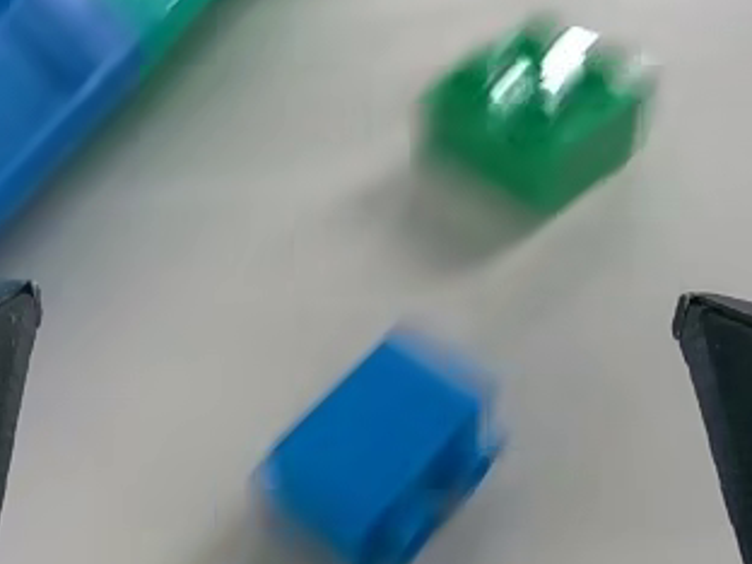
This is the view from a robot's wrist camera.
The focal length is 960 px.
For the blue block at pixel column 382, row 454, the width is 1.4 inches.
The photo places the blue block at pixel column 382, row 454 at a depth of 5.4 inches.
